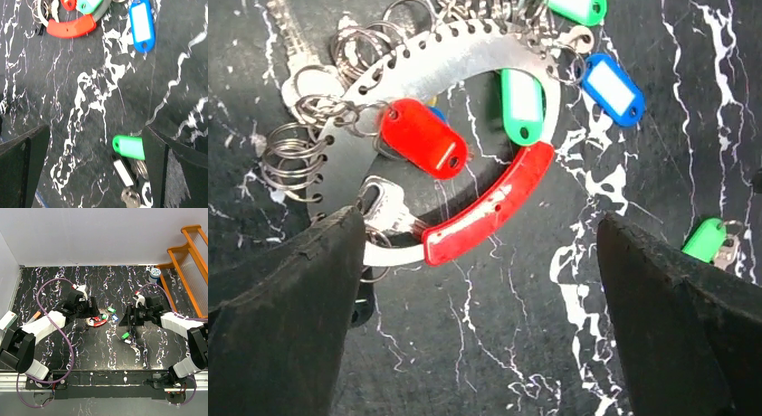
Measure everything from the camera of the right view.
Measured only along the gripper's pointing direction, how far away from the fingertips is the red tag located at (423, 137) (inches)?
2.3 in.

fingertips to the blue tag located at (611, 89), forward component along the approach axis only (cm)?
11.3 cm.

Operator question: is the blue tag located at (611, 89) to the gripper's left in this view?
No.

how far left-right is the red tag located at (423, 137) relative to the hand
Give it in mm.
24 mm to the left.

